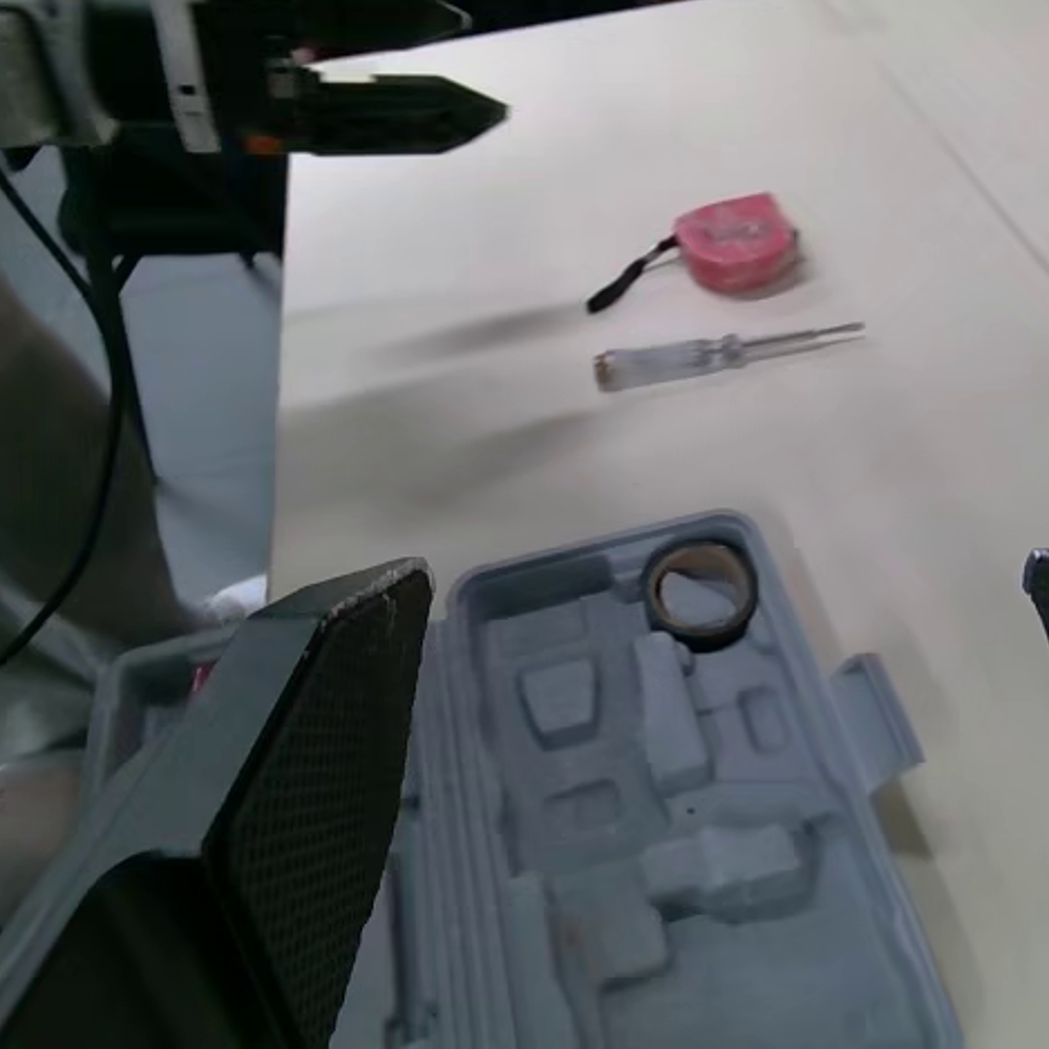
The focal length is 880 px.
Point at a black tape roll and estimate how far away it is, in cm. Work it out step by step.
Position in the image: (707, 558)
Edge pixels: (645, 596), (757, 596)
Size in pixels = 757 - 645 = 112 px
True size ~ 4.2 cm
Distance = focal length * true size / size in pixels = 880 * 4.2 / 112 = 33.0 cm
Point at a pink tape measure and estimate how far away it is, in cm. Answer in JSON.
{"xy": [736, 244], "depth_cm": 45.2}
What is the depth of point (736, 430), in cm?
39.6
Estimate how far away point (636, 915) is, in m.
0.263
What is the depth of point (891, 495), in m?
0.367
